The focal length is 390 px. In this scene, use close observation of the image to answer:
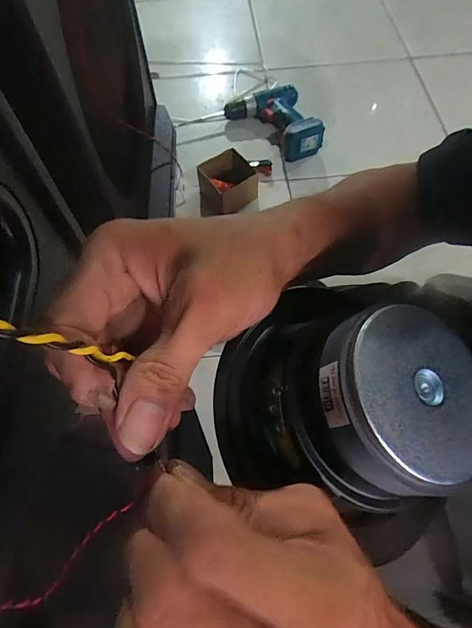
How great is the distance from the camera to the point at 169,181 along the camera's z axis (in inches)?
33.47

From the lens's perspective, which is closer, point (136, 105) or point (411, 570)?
point (411, 570)

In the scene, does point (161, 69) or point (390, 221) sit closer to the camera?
point (390, 221)

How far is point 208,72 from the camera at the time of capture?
1.085 m

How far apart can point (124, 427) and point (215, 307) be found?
2.05 inches

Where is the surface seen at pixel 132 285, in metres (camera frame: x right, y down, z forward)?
(-0.041, -0.011, 0.152)

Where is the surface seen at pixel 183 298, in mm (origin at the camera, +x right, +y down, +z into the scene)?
(-19, -6, 143)

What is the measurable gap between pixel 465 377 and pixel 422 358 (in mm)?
29

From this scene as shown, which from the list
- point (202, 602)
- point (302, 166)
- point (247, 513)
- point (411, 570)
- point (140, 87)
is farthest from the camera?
point (302, 166)

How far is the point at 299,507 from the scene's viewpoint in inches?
5.84

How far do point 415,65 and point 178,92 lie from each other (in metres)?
0.659

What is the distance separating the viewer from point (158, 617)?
107mm

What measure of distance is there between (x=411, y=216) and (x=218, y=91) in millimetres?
905

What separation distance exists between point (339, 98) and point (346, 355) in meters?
1.055

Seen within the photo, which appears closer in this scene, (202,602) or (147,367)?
(202,602)

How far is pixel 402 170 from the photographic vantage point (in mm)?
336

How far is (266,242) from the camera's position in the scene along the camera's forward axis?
0.171m

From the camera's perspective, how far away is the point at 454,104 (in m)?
1.079

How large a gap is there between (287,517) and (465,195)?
30.4 cm

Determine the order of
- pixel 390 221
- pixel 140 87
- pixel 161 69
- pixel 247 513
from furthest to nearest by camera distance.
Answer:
pixel 161 69 → pixel 140 87 → pixel 390 221 → pixel 247 513

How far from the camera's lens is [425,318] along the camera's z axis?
0.696 feet

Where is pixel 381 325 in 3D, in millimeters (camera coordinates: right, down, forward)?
(75, 6, 197)

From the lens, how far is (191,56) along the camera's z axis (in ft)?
5.090
